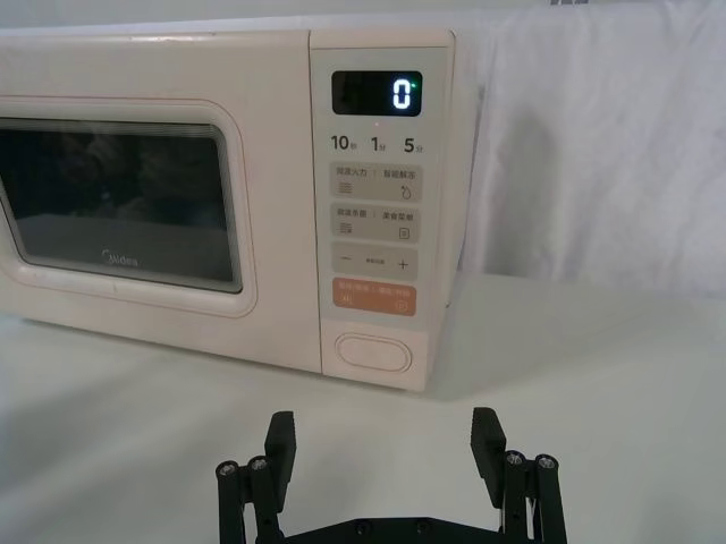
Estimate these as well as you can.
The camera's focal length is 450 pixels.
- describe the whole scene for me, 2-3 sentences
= A pale microwave with a dark window and a control panel on its right side stands on a white surface. A white cloth hangs behind it. The two black jaws of a gripper show at the bottom edge, with nothing between them.
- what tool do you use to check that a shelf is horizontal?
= A spirit level
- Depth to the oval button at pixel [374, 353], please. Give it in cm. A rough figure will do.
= 33
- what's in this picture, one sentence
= A cream microwave sits on a white surface with a black two-jaw gripper open in front of it.
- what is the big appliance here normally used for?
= It's a microwave, used to heat, cook or defrost food.
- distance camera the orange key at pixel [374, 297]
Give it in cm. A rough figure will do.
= 31
